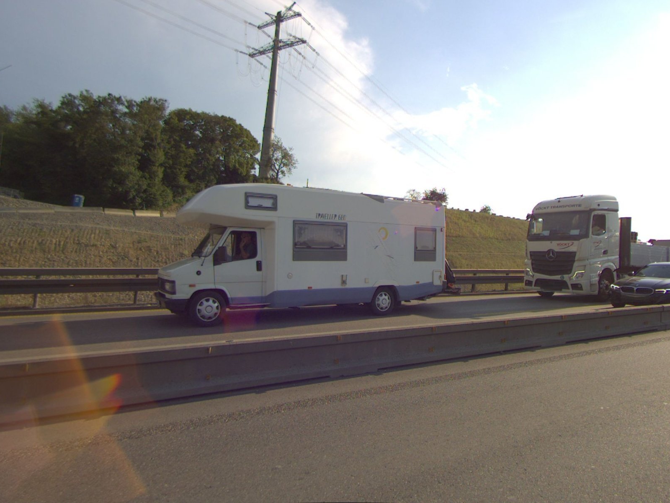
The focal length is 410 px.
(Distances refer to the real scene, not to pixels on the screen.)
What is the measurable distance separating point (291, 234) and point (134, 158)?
251 ft

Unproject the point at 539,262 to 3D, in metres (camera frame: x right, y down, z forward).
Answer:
(7.54, 0.39, 14.96)

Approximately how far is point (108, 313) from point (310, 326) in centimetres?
434

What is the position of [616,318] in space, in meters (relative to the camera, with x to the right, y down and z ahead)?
(5.69, 1.29, 8.14)

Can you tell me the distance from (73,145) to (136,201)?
17190 millimetres

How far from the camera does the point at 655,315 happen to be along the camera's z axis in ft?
29.4

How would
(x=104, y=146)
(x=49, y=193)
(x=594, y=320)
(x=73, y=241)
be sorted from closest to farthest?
(x=594, y=320), (x=73, y=241), (x=104, y=146), (x=49, y=193)

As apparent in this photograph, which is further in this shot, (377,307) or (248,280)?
(377,307)

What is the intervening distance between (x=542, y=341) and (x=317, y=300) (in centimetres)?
447

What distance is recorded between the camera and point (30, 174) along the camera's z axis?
82.0 meters

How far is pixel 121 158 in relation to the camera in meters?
73.1

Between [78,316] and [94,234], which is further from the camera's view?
[94,234]

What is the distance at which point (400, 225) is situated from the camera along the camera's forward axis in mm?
10086

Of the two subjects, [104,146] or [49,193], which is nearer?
[104,146]

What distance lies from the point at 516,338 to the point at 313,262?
4.29 m

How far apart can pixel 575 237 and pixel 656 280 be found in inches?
110

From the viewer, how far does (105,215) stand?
63.6 meters

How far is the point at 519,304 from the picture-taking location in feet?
38.9

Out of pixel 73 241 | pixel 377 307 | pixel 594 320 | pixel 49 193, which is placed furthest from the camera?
pixel 49 193

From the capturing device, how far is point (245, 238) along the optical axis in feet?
28.9

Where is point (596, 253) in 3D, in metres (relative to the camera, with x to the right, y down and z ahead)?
(9.18, 0.07, 14.16)

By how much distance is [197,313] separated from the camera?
26.0 feet

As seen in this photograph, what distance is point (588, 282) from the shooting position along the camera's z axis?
14.1 meters
